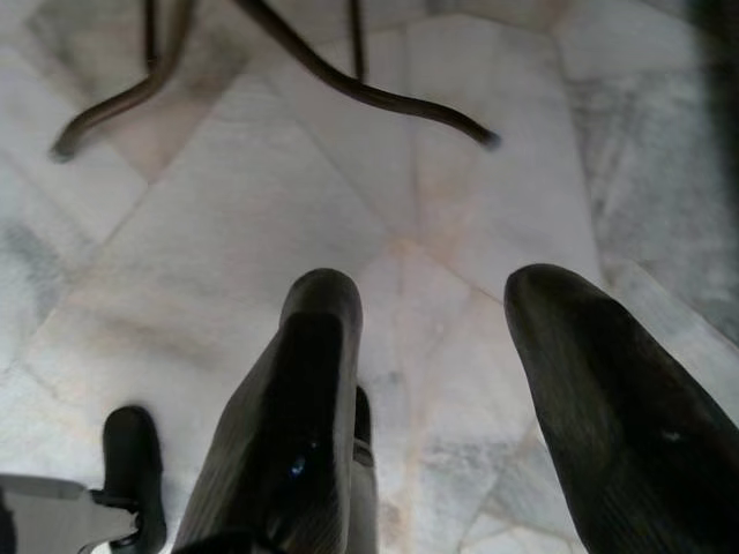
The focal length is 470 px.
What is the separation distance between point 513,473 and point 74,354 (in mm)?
621

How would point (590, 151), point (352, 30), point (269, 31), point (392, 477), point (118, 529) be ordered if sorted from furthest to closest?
point (590, 151) > point (392, 477) > point (352, 30) > point (118, 529) > point (269, 31)

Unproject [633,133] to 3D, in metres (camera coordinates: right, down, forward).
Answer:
(0.411, -0.220, 0.729)

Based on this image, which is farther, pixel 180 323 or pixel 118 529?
pixel 180 323

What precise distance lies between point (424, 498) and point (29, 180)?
0.709 m

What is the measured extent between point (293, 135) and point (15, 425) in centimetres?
54.5

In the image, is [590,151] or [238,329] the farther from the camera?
[590,151]

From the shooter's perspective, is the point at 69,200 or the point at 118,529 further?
the point at 69,200

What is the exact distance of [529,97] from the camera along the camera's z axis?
2.386 ft

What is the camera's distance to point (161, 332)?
24.98 inches

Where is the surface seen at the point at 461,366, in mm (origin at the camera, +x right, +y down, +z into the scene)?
(124, 131, 649)

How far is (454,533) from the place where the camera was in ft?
2.050

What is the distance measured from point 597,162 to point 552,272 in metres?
0.703

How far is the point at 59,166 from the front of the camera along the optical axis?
657mm

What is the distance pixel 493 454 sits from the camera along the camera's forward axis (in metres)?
0.638

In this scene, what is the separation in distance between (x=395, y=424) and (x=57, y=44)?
0.741m

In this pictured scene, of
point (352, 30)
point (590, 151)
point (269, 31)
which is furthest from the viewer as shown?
point (590, 151)

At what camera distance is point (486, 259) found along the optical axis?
0.668 metres

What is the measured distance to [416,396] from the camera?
643mm

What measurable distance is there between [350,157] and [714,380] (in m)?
0.611

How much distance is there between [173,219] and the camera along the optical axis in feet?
2.145

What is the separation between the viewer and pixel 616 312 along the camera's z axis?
0.254 ft

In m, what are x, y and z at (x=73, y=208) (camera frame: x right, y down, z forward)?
(-0.423, -0.091, 0.651)
